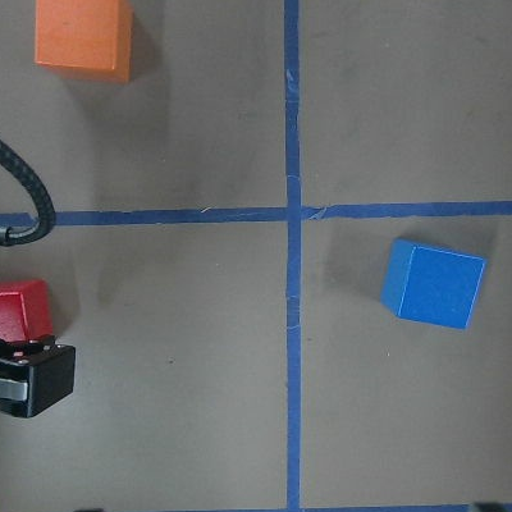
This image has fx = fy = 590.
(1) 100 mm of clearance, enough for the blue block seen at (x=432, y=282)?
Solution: Yes
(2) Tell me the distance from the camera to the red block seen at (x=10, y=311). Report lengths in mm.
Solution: 391
